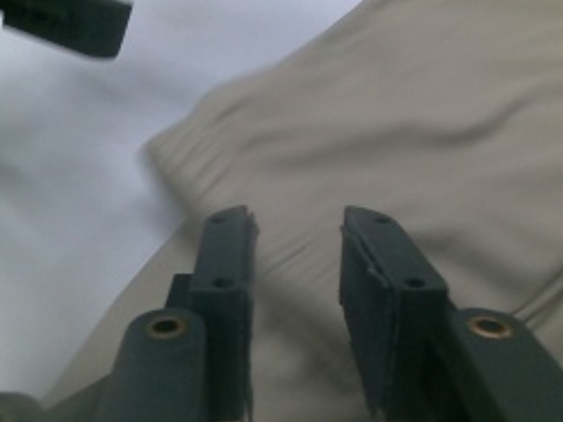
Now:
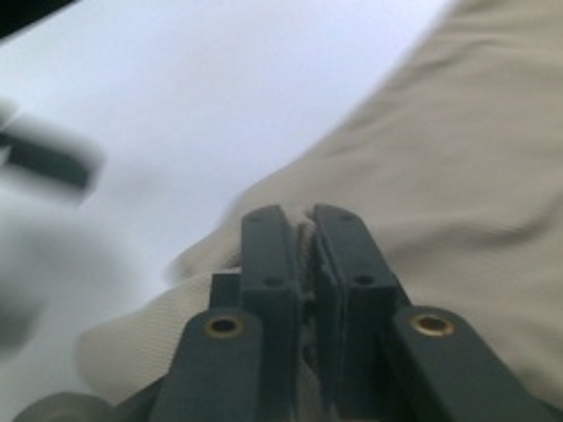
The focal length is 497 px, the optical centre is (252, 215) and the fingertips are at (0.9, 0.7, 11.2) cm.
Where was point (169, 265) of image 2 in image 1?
[141, 148]
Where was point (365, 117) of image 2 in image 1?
[338, 35]
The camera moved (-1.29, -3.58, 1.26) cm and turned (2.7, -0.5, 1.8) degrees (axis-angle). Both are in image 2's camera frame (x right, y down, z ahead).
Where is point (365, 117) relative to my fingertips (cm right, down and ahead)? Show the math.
Match in image 1: (338, 35)
Lens distortion: small
Corrected for the turn = (338, 35) rotated by (-2.7, 0.5, -1.8) degrees = (336, 58)
Parallax in y = 58 − 117 = -59 px
Pixels from centre = 58 − 215 = -157 px
Depth = (focal length × move down − pixels from centre × move ahead) / parallax = (497 × (-3.58) − (-157) × 1.26) / (-59) = (-1779.26 − (-197.82)) / (-59) = -1581.44 / (-59) = 26.8 cm
Right of the camera = (x − centre x) × depth / focal length = (365 − 252) × 26.8 / 497 = 6.1 cm
Down from the camera = (y − centre y) × depth / focal length = (117 − 215) × 26.8 / 497 = -5.3 cm
From the fingertips = (right, down, depth) − fingertips = (6.1, -5.3, 26.8) − (0.9, 0.7, 11.2) = (5.2, -6.0, 15.6) cm
Between the fingers? no
